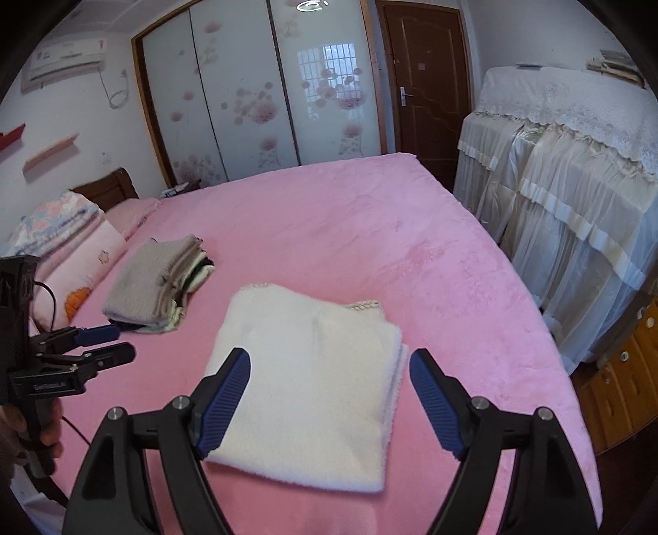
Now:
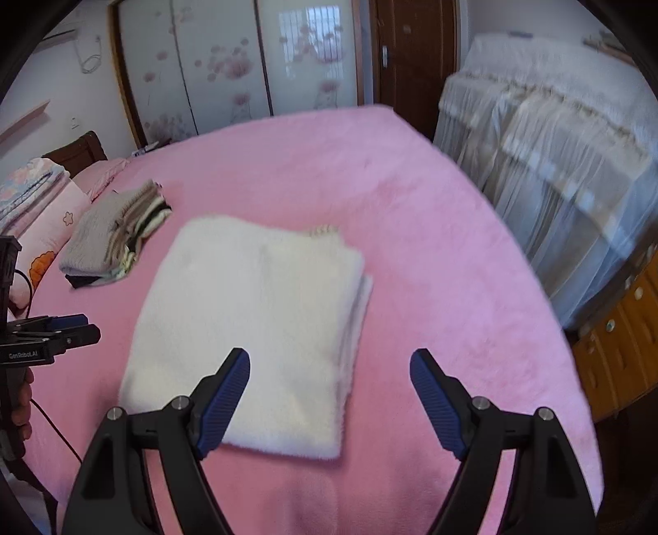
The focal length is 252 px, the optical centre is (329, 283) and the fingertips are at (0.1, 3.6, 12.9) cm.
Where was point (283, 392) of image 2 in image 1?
[341, 445]
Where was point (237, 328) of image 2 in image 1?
[298, 393]
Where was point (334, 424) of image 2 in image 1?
[380, 467]
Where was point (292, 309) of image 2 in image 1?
[345, 378]
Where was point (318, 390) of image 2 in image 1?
[369, 443]
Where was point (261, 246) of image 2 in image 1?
[313, 319]
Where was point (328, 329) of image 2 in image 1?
[375, 395]
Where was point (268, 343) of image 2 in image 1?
[325, 407]
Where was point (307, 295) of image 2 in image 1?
[357, 366]
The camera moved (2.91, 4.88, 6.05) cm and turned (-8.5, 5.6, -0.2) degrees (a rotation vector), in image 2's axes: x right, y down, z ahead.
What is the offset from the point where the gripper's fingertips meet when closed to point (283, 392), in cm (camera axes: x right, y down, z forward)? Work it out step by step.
Match in image 1: (341, 445)
Lens distortion: too large to triangulate
Estimated depth ≈ 21.3 cm
Right of the camera ≈ -4.3 cm
Down from the camera ≈ 10.0 cm
From the fingertips = (right, down, depth) − fingertips = (-4.3, 10.0, 21.3) − (0.1, 3.6, 12.9) = (-4.4, 6.4, 8.4) cm
Is that point where the fingertips would close? no
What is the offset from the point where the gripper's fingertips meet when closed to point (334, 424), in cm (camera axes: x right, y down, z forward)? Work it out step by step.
Match in image 1: (380, 467)
Lens distortion: too large to triangulate
Estimated depth ≈ 19.6 cm
Right of the camera ≈ 0.4 cm
Down from the camera ≈ 12.4 cm
From the fingertips = (right, down, depth) − fingertips = (0.4, 12.4, 19.6) − (0.1, 3.6, 12.9) = (0.3, 8.8, 6.7) cm
Is that point where the fingertips would close? no
